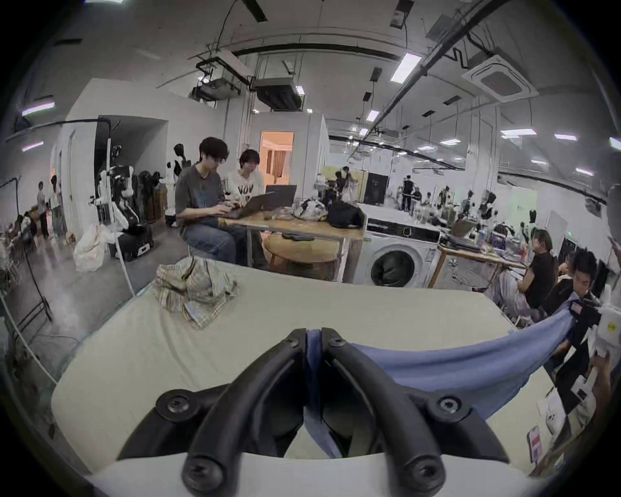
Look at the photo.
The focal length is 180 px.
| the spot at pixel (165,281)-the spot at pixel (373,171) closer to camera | The spot at pixel (165,281) |
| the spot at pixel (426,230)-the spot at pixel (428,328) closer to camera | The spot at pixel (428,328) |
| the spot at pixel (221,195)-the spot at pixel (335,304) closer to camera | The spot at pixel (335,304) |
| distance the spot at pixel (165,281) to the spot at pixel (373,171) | 757.5 centimetres |
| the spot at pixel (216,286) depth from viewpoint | 61.0 centimetres |
